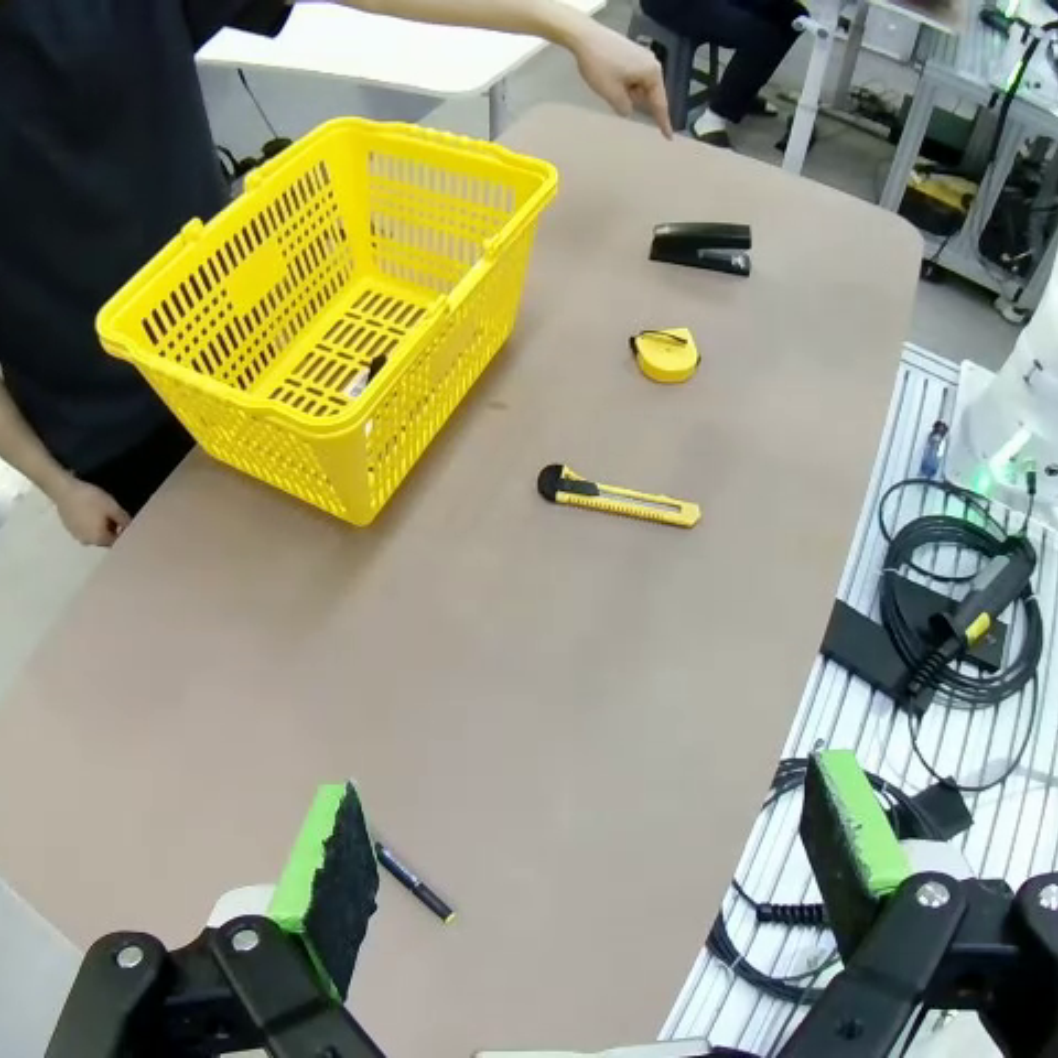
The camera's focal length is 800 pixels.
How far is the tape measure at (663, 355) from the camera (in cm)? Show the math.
Real size ≈ 6.3 cm
Endpoints: (635, 355), (697, 355)
Size in pixels = 697 − 635 = 62 px
Distance = focal length × real size ÷ size in pixels = 800 × 6.3 ÷ 62 = 81.3 cm
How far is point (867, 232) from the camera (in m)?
0.944
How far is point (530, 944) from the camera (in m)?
0.510
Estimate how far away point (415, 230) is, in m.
0.768
